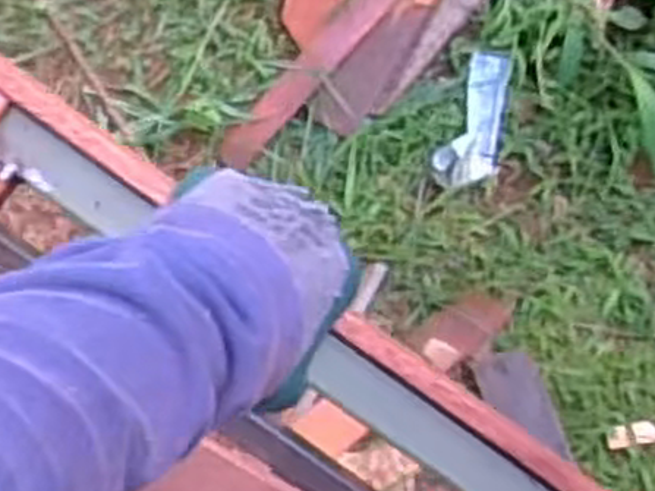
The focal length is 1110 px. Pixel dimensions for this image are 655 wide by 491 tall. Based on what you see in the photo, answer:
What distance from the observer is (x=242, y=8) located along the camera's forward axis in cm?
161.4

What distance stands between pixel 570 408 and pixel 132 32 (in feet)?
2.77

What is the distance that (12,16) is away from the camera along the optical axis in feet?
5.19

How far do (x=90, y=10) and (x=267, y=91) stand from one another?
0.28m

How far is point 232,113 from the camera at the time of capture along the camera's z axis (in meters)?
1.63

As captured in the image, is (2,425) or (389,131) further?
(389,131)

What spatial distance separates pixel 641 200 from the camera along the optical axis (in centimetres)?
165.0

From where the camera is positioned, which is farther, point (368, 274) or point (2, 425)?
point (368, 274)

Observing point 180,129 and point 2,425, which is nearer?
point 2,425

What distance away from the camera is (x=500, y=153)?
1.64 meters

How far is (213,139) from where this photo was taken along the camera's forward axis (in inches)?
63.88

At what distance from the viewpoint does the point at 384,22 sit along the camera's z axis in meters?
1.59

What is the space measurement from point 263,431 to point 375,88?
755 millimetres

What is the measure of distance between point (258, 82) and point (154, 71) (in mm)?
152

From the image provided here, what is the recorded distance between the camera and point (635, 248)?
166.5cm

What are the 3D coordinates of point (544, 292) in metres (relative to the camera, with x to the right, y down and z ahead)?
(0.321, 0.069, 1.651)

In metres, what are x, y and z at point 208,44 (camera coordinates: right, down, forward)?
(-0.173, -0.294, 1.618)

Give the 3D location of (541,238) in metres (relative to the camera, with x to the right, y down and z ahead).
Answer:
(0.316, -0.011, 1.639)

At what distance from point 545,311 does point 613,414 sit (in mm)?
177

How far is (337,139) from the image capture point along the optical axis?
5.317 ft

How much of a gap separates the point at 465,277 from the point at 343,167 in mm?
245
